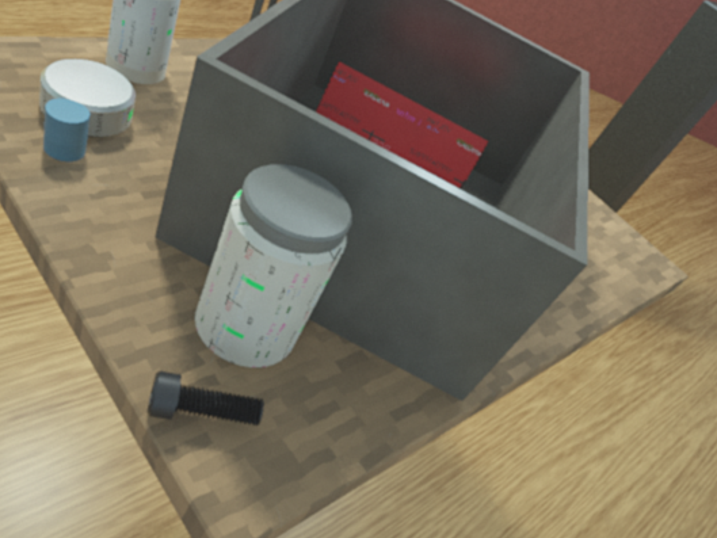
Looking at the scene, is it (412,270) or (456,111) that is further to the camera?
(456,111)

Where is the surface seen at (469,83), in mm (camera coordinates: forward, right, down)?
(781, 134, -225)

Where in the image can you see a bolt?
(199, 401)

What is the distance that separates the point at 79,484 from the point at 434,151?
86.1 centimetres

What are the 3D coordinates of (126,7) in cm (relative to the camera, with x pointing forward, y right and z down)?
(63.2, -23.3, -26.3)

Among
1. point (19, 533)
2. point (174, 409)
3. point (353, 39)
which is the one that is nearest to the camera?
point (174, 409)

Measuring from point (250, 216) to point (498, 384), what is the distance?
0.30 m

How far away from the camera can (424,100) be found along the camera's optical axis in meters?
0.81

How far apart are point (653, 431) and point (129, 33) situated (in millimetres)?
1724

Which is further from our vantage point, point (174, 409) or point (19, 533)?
point (19, 533)

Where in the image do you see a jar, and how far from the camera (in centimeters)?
(271, 264), 39.8 centimeters

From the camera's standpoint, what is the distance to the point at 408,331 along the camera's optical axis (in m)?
0.51

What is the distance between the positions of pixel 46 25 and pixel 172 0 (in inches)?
67.24

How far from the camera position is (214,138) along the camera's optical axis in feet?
1.51

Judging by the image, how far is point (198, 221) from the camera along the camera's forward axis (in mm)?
508

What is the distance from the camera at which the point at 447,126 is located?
25.79 inches

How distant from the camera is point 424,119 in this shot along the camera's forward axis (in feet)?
2.15

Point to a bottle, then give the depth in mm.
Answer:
[145,3], 628 mm

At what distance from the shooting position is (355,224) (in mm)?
467

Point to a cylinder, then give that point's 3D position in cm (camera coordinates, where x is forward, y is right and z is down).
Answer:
[65, 129], at (53.1, -25.1, -12.0)

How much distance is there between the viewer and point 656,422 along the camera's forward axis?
1.83m
